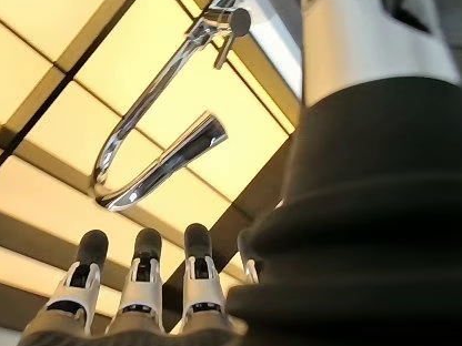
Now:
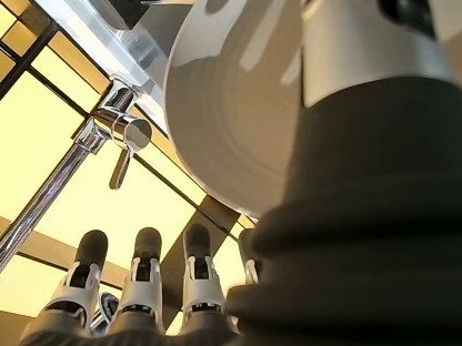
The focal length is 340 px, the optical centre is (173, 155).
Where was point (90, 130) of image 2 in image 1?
[200, 27]
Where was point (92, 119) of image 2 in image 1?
[202, 19]
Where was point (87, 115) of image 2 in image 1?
[197, 18]
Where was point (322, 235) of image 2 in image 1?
on the gripper
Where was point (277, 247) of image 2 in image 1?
on the gripper
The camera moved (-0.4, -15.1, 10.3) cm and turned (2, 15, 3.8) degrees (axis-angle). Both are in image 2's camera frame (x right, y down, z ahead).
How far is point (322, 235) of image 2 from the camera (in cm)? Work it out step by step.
Same point in image 1: it moves with the camera, so can't triangulate
Depth by eye ≈ 5.2 cm
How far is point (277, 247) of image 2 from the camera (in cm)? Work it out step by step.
Same point in image 1: it moves with the camera, so can't triangulate
Depth by eye ≈ 5.7 cm
